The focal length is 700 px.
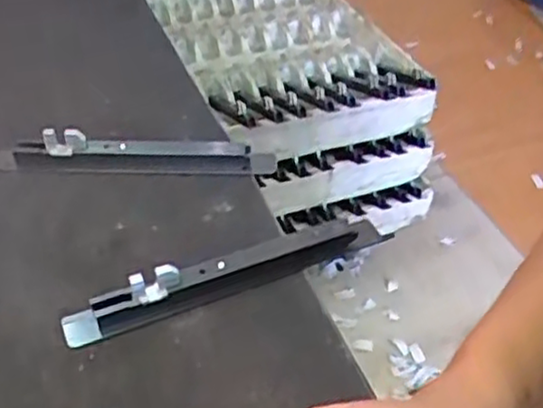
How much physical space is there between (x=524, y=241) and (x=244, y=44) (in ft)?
2.355

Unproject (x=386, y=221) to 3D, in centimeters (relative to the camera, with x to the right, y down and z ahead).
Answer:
(20.9, 3.1, 127.4)

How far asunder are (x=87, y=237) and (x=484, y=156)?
1.396 m

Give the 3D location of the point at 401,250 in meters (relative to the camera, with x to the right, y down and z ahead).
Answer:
(0.259, 0.092, 1.398)

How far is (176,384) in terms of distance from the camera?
39.7 centimetres

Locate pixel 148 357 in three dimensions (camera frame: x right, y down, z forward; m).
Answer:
(-0.071, 0.089, 0.408)

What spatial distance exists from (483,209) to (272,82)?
615 millimetres

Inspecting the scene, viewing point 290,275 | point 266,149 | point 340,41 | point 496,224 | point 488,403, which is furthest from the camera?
point 496,224

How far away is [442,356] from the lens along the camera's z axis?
1288 mm

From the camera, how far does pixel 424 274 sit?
137.9 centimetres

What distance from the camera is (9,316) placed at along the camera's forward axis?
0.427 metres

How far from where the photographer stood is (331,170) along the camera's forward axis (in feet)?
3.817

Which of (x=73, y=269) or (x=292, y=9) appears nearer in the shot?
(x=73, y=269)

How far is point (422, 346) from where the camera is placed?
1283mm

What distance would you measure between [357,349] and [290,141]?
0.411 metres

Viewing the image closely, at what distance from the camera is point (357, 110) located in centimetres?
113.6

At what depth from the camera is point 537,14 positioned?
2127 millimetres

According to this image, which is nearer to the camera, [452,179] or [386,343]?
[386,343]

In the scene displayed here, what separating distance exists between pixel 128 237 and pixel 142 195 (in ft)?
0.143

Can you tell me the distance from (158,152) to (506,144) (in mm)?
1406

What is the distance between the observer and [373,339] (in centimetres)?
127.9

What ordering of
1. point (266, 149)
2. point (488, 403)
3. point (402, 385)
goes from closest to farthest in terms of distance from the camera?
point (488, 403)
point (266, 149)
point (402, 385)

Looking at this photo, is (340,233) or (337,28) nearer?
(340,233)
